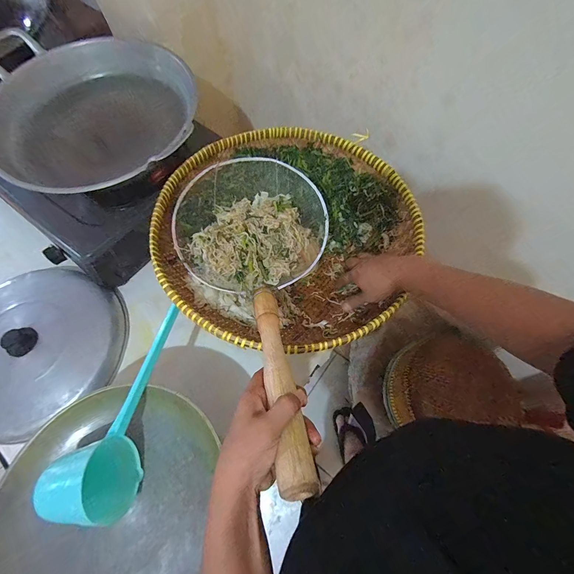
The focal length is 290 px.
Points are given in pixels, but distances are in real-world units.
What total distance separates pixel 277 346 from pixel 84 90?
2.012 ft

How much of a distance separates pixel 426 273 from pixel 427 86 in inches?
15.56

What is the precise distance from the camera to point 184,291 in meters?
0.470

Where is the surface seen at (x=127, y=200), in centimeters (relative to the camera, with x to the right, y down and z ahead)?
(-32.9, -17.7, 60.2)

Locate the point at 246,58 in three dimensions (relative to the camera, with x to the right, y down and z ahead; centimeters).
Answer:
(-10.4, -59.1, 75.8)

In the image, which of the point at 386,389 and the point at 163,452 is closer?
the point at 163,452

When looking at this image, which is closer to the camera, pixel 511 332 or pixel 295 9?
pixel 511 332

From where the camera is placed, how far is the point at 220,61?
80.1cm

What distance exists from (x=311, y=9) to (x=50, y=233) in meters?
0.673

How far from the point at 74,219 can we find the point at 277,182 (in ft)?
1.327

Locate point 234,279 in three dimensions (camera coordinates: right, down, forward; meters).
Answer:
(-0.077, -0.011, 0.434)

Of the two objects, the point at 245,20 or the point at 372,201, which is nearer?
the point at 372,201

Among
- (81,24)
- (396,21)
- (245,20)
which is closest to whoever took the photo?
(396,21)

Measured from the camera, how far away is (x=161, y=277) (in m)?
0.432

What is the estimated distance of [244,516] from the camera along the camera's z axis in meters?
0.252

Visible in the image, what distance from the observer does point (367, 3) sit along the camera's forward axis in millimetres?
506

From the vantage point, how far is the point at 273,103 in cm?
80.5

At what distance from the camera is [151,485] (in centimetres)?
42.9

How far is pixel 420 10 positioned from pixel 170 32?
1.787ft

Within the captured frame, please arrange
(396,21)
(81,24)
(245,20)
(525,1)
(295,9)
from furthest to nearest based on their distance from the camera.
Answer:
(81,24)
(245,20)
(295,9)
(396,21)
(525,1)

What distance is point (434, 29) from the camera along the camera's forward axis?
472 millimetres

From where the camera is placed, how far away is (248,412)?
0.275 meters

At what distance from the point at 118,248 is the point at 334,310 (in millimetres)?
453
